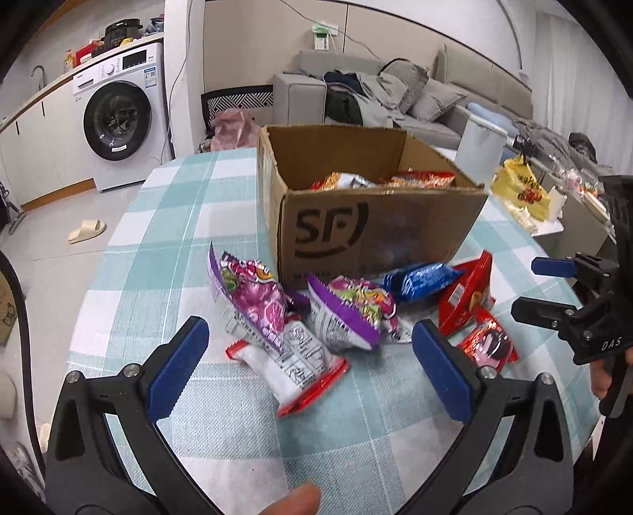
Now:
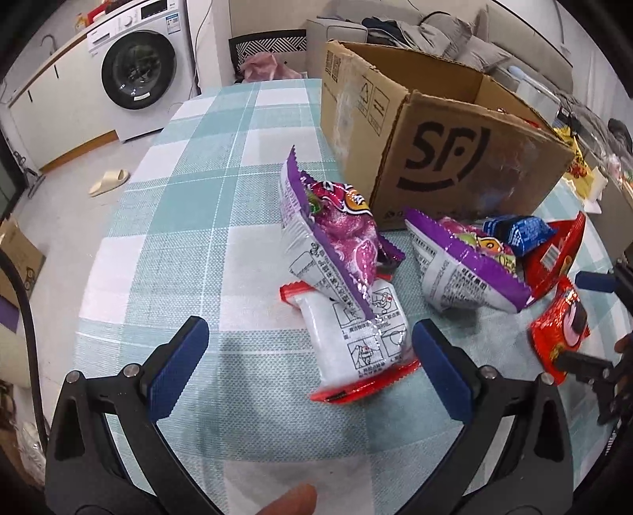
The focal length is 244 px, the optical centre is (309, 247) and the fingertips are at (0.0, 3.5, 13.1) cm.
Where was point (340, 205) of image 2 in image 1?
[253, 277]
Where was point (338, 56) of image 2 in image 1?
[263, 146]
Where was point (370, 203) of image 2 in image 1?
[277, 271]
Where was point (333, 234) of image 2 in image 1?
[249, 301]
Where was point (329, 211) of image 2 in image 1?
[245, 284]
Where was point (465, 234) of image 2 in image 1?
[347, 290]
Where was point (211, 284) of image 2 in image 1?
[169, 330]
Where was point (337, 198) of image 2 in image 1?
[250, 272]
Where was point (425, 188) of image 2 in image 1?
[320, 255]
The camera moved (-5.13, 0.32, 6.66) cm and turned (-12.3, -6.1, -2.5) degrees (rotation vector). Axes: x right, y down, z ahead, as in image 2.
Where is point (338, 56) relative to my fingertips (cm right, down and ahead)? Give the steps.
In image 1: (263, 146)
Lens distortion: too large to triangulate
Depth by eye ≈ 18.7 cm
Right of the camera ≈ 2.9 cm
Down from the camera ≈ -19.1 cm
From the fingertips = (right, down, depth) − fingertips = (2.9, -19.1, 18.7) − (0.0, 3.5, 13.1) = (2.9, -22.6, 5.6) cm
Between the fingers? no
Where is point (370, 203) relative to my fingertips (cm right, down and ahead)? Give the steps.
In image 1: (277, 271)
Lens distortion: small
With the camera's turn undone = (277, 271) rotated by (12.3, 6.1, 2.5) degrees = (303, 218)
Shift in x = 303 − 370 = -67 px
Pixels from centre = 303 − 309 = -6 px
Depth = (focal length × move right − pixels from centre × move ahead) ÷ shift = (244 × (-5.13) − (-6) × 6.66) ÷ (-67) = (-1251.72 − (-39.96)) ÷ (-67) = -1211.76 ÷ (-67) = 18.1 cm
Right of the camera ≈ 4.7 cm
Down from the camera ≈ -3.4 cm
From the fingertips = (right, down, depth) − fingertips = (4.7, -3.4, 18.1) − (0.0, 3.5, 13.1) = (4.7, -6.9, 5.0) cm
Between the fingers? no
